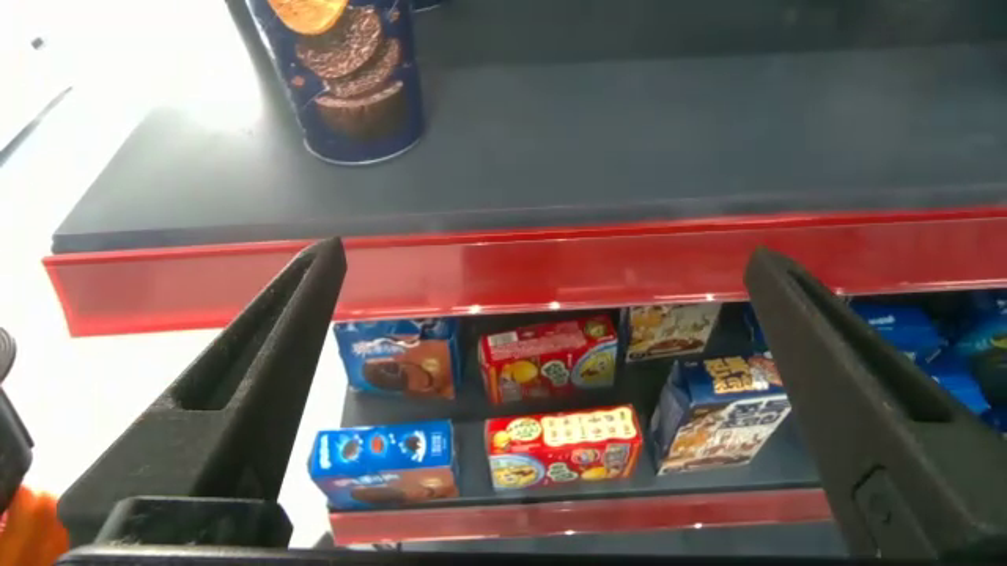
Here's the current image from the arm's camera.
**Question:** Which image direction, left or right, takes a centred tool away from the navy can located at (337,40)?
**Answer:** Right

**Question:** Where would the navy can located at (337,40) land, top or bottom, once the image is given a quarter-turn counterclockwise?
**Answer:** Bottom

